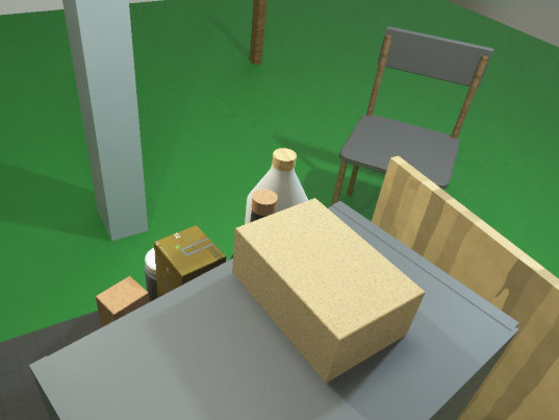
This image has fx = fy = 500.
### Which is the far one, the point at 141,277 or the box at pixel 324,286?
point at 141,277

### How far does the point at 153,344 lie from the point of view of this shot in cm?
38.6

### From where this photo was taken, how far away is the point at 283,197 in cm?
65.6

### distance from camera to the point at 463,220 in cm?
86.9

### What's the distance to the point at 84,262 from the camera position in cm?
204.0

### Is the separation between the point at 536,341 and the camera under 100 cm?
Yes

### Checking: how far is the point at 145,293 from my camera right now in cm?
73.6

